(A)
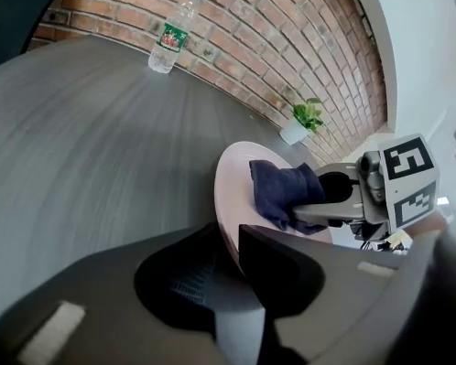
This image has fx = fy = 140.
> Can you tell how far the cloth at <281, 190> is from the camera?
181 millimeters.
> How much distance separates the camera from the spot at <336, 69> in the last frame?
402 millimeters.
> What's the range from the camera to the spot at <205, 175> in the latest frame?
178 millimeters.
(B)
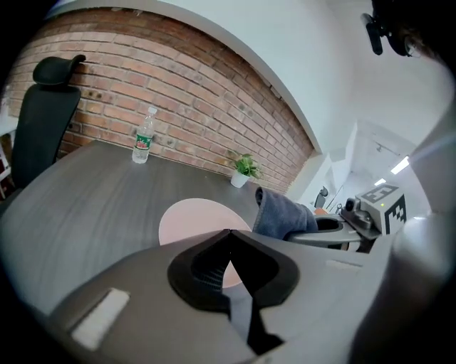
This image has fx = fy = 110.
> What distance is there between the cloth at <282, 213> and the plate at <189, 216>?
241 millimeters.
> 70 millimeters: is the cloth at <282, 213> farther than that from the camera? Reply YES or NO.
YES.
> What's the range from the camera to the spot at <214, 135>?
581 millimeters.
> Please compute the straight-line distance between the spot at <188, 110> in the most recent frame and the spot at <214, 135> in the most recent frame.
196 millimeters.
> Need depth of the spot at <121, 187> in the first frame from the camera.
106 millimeters.
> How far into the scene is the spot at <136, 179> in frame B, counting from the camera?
297 millimeters.
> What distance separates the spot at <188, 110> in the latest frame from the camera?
455 millimeters.
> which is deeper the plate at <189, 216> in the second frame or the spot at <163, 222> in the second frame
The plate at <189, 216> in the second frame.
